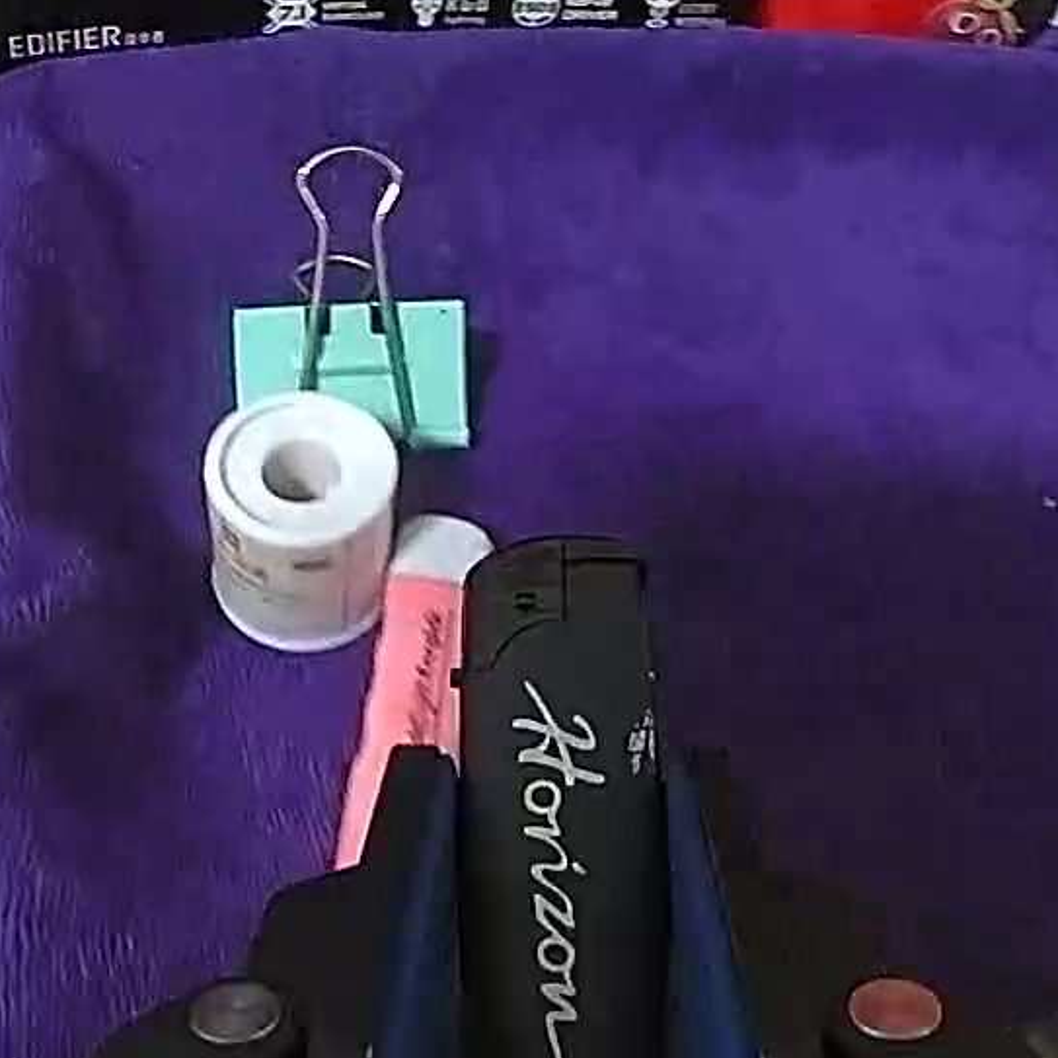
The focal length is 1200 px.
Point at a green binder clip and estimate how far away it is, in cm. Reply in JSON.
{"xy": [384, 351], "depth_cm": 20.8}
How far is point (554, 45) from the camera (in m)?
0.249
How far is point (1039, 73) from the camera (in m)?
0.286
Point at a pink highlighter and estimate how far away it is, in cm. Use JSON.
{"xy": [396, 669], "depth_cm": 17.3}
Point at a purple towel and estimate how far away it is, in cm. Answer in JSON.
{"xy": [795, 316], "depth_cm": 25.3}
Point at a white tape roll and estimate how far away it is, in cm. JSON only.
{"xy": [299, 466], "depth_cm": 17.7}
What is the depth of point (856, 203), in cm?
28.1
